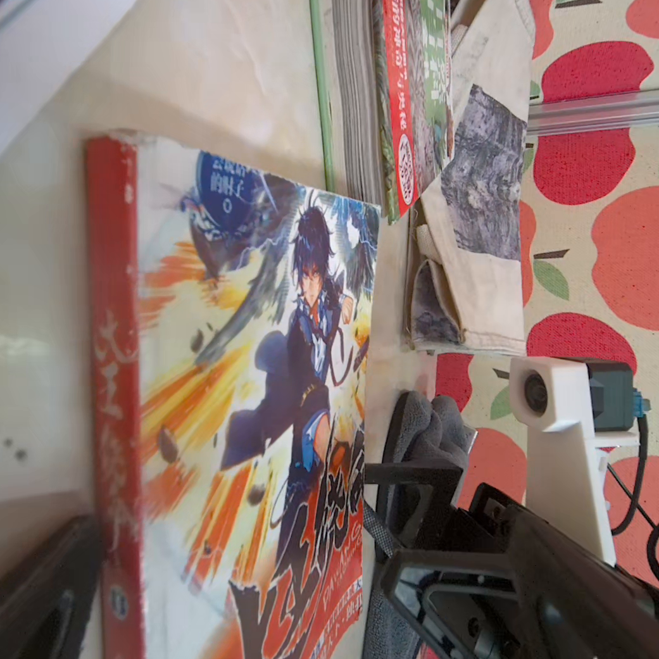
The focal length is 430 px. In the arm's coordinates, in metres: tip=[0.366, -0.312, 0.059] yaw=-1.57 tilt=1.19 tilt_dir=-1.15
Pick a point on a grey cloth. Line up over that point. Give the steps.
Grey cloth: pixel (428, 430)
Where the gripper would land: (202, 504)
Error right in the image ≈ 0.306 m
Error up in the image ≈ -0.090 m (measured in the arm's xy plane; from this camera angle, the point appears above the landing spot)
Image right, in the arm's axes = (cos(yaw), sin(yaw)) = (cos(-1.57), sin(-1.57)) = (0.001, -1.000)
Image up, in the arm's axes = (-sin(yaw), cos(yaw)) = (1.000, 0.001)
Move = error right * image right + error up * image up = 0.306 * (0.001, -1.000) + (-0.090) * (1.000, 0.001) = (-0.090, -0.306) m
Target = tip + move = (0.366, -0.312) + (-0.090, -0.306) = (0.276, -0.618) m
Length of the move = sqrt((-0.090)^2 + (-0.306)^2) = 0.319 m
Already lined up (within 0.02 m)? 0.319 >= 0.02, so no
